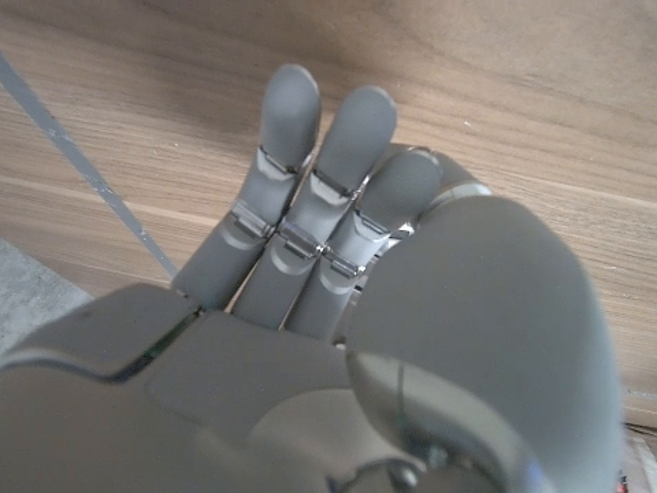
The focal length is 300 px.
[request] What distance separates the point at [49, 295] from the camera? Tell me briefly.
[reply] Somewhere near 46.0cm.
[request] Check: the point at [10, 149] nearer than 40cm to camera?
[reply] Yes
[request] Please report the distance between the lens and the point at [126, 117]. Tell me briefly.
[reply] Its depth is about 18.3cm.
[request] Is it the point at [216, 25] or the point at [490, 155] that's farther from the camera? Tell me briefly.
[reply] The point at [490, 155] is deeper.
